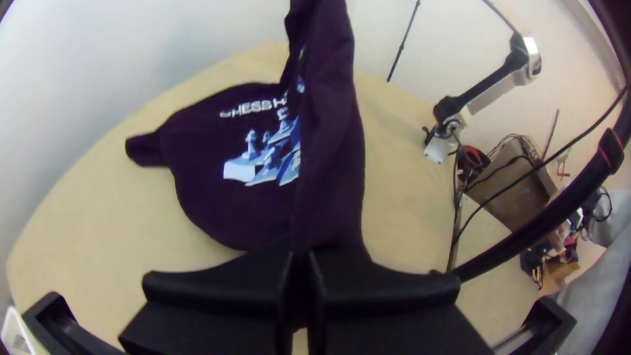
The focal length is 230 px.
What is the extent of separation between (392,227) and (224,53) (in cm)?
82.4

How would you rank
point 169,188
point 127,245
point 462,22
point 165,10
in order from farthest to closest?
1. point 462,22
2. point 165,10
3. point 169,188
4. point 127,245

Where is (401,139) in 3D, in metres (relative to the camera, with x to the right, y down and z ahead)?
(0.253, -0.106, 0.515)

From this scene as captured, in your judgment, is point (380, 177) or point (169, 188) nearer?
point (169, 188)

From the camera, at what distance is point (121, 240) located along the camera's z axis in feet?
0.885

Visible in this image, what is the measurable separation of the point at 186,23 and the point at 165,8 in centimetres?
10.5

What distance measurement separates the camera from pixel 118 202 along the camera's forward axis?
30.5 centimetres

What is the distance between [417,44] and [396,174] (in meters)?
1.639

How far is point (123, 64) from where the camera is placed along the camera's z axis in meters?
0.418

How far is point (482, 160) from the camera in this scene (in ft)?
5.345

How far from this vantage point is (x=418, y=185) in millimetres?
429

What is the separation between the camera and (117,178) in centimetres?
33.2

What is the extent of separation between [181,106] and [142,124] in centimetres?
10.6

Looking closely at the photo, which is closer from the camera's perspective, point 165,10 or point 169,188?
point 169,188

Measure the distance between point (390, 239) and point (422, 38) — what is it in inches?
70.51

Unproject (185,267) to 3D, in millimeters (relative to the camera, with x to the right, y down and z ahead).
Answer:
(-159, 119, 272)

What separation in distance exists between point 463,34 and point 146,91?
200.2cm

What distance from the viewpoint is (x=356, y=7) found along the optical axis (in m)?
1.450

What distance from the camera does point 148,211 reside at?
310mm

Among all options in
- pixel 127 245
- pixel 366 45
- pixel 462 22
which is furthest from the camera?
pixel 366 45

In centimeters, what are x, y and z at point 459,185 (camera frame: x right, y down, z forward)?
(38.9, 0.8, 45.2)

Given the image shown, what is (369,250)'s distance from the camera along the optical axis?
0.328 metres

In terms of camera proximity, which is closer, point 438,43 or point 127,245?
point 127,245
